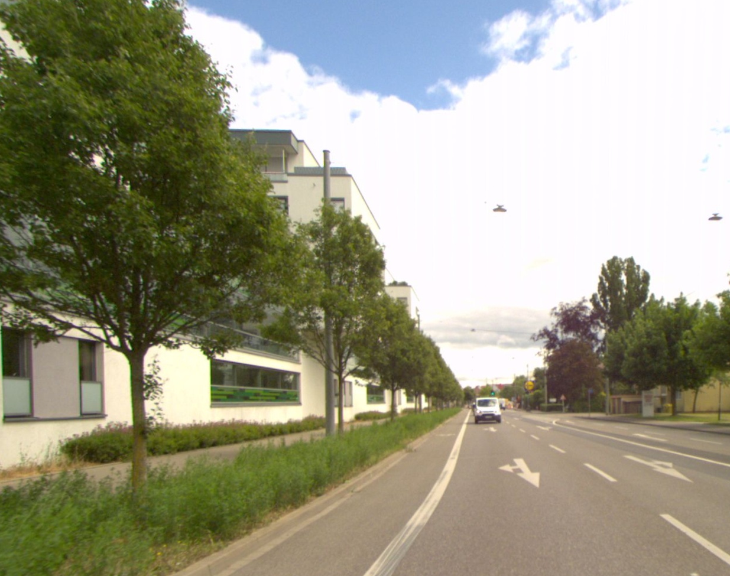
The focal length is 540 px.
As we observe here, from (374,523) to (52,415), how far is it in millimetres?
12390

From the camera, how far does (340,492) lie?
31.9ft

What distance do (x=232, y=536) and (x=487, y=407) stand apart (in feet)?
114

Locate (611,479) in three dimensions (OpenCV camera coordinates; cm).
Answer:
(491, 374, 958)

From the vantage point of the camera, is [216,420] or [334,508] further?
[216,420]

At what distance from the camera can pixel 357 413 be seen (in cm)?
5052

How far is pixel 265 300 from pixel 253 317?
0.76 m

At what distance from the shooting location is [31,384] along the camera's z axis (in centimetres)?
1629

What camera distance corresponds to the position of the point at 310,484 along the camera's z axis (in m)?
8.01

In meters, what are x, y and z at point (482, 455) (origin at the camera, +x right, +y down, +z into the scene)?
(3.57, 5.06, 15.79)

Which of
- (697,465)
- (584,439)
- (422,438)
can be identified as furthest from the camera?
(422,438)

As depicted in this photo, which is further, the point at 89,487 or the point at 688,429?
the point at 688,429

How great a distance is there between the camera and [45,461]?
50.5 ft

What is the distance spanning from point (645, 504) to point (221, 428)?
18.3 metres

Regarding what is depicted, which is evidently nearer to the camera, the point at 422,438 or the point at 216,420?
the point at 422,438

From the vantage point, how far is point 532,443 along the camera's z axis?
18.6 m

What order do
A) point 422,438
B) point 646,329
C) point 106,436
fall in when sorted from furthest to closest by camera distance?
point 646,329
point 422,438
point 106,436

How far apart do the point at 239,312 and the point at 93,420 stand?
12.1 metres

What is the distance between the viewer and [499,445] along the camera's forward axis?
19.0 m

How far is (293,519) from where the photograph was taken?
300 inches

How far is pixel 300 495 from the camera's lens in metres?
7.95

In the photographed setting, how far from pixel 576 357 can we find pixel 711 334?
159 feet

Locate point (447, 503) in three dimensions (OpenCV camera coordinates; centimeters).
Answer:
(132, 351, 843)
